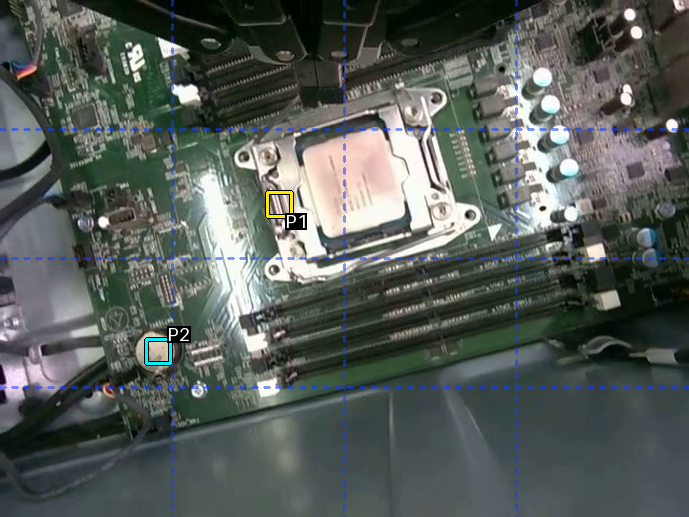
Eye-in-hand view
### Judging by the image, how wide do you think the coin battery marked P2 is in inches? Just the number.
0.9

